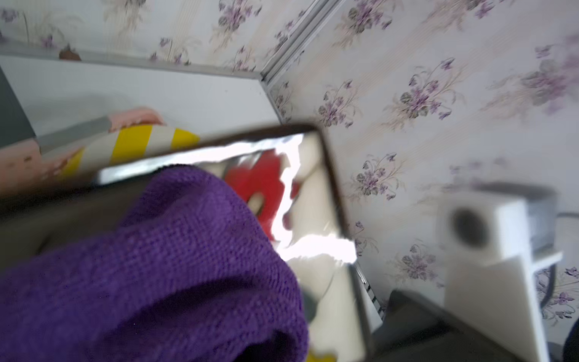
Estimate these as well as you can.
What distance separates point (498,134) from the camera?
55.9 centimetres

Who's closer to the camera, point (455,203) or point (75,10)?
Point (455,203)

What is the true 3D distance from point (144,16) to point (454,188)?
71.9 centimetres

What depth does the camera see point (454,188) at?
61.8 centimetres

How far does the camera sit from point (144,16)?
44.7 centimetres

